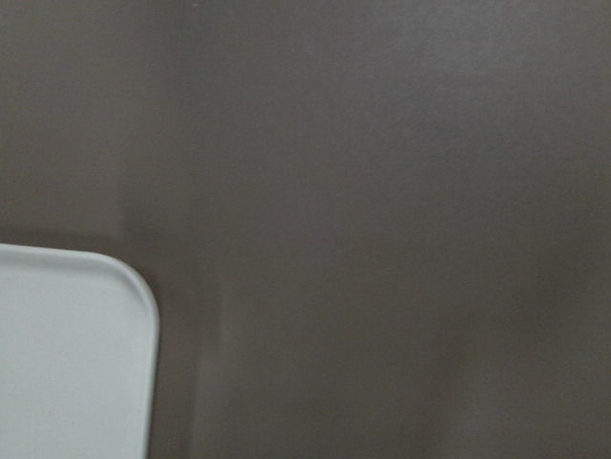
Say how far pixel 581,78 is from pixel 415,217. [inches] Use a full sentence.
The 3D distance between pixel 581,78 and pixel 415,217 comes to 3.6 inches.

Please tell me the depth of pixel 581,78 as seen from the camera. [inches] Use a full sentence.
Seen from the camera, pixel 581,78 lies at a depth of 7.5 inches.

What's the spatial distance between pixel 50,289 and pixel 37,35? [inches] Use a full sentence.
The distance of pixel 50,289 from pixel 37,35 is about 5.0 inches.

What is the distance between the camera and pixel 50,289? [inches] Use a full sentence.
Relative to the camera, pixel 50,289 sits at a depth of 8.5 inches.

Give the depth of pixel 172,205 relative to the camera. [inches] Use a full sentence.
The camera's distance to pixel 172,205 comes out to 8.4 inches.

Has pixel 415,217 got more than 6 inches of space between it and the camera?
Yes

